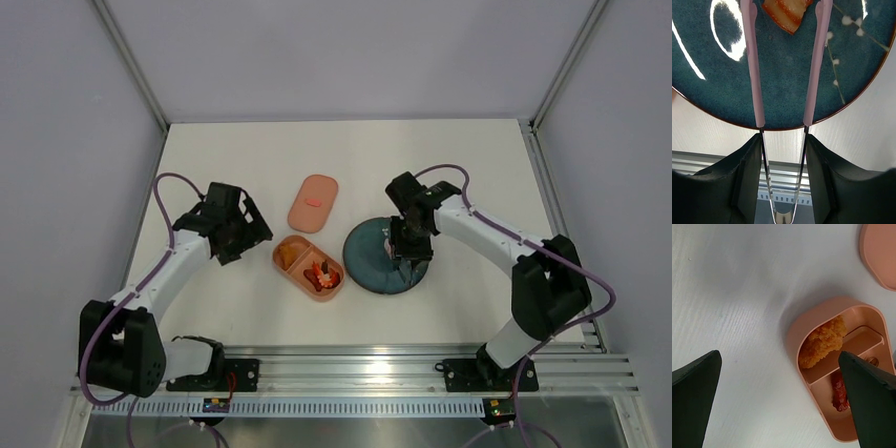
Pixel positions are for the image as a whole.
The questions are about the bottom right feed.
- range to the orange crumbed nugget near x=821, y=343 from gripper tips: 0.076 meters
